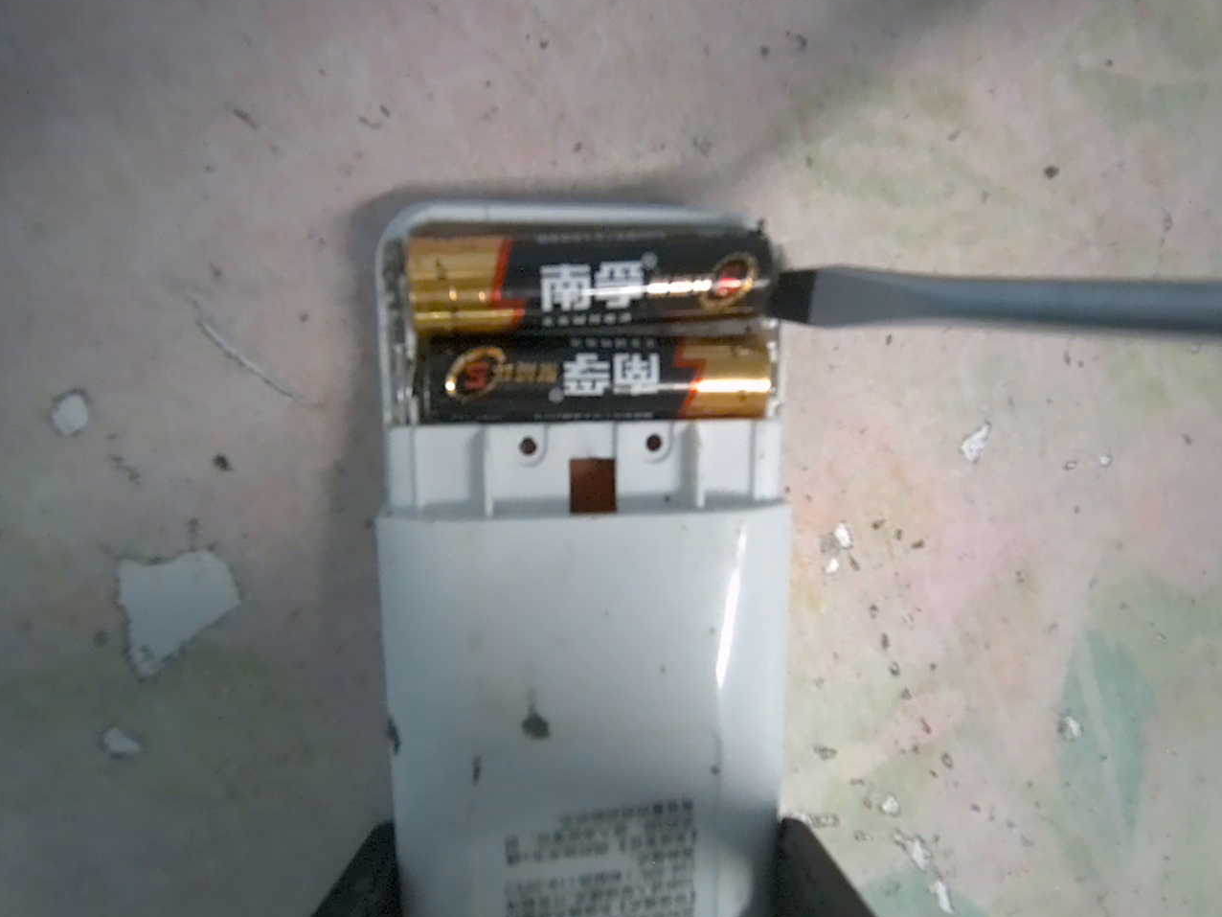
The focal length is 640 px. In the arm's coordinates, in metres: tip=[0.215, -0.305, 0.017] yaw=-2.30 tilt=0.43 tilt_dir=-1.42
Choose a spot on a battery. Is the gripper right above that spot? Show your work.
Battery: at (548, 277)
Where the gripper would land: (578, 851)
Gap right in the picture ≈ -0.006 m
Gap up in the picture ≈ 0.074 m
Picture right, in the arm's axes = (cos(yaw), sin(yaw)) = (cos(-2.30), sin(-2.30)) = (-0.666, -0.746)
Picture up, in the arm's axes = (-sin(yaw), cos(yaw)) = (0.746, -0.666)
Move = gap right × picture right + gap up × picture up = -0.006 × (-0.666, -0.746) + 0.074 × (0.746, -0.666) = (0.059, -0.045) m
New position = tip + move = (0.215, -0.305) + (0.059, -0.045) = (0.274, -0.350) m
Length of the move = √(0.059² + (-0.045)²) = 0.074 m
Lined up (within 0.02 m)? 0.074 ≥ 0.02, so no
